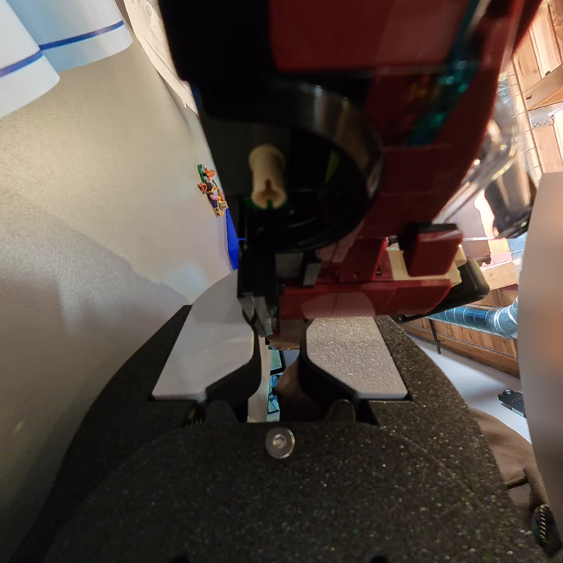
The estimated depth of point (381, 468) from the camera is 0.046 meters.
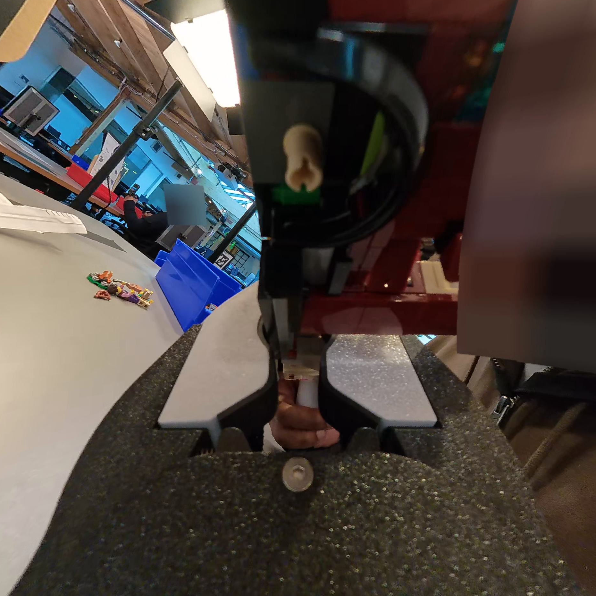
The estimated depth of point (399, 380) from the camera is 0.073 meters.
